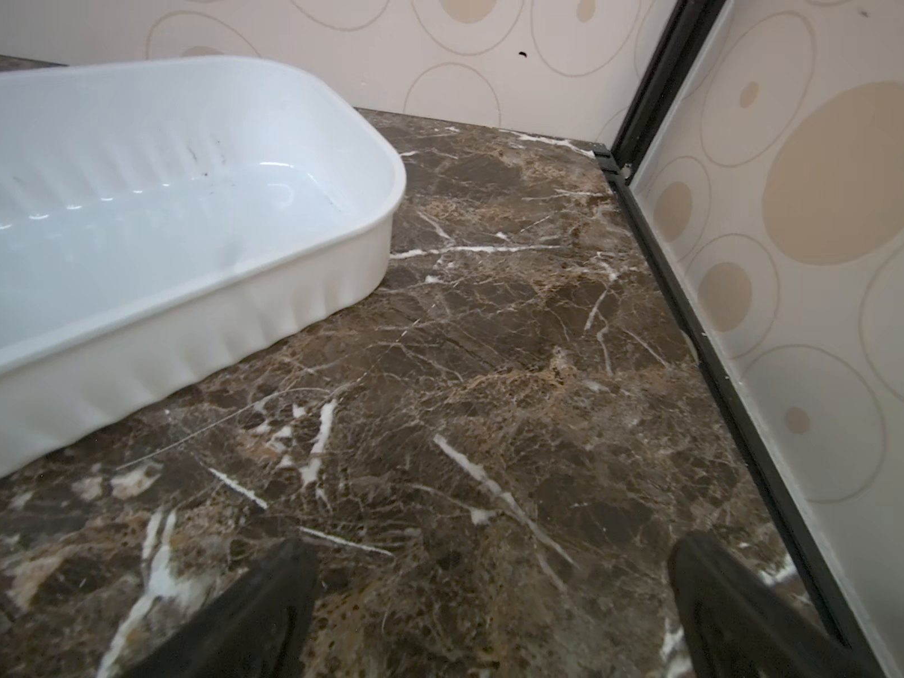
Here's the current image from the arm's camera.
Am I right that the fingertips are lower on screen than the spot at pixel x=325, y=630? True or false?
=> false
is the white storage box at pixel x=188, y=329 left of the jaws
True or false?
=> true
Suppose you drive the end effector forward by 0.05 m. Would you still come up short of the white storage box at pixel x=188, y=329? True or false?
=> true
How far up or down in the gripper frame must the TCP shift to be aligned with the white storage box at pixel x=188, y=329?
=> up: 0.022 m
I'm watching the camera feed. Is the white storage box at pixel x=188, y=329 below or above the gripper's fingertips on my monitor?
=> above
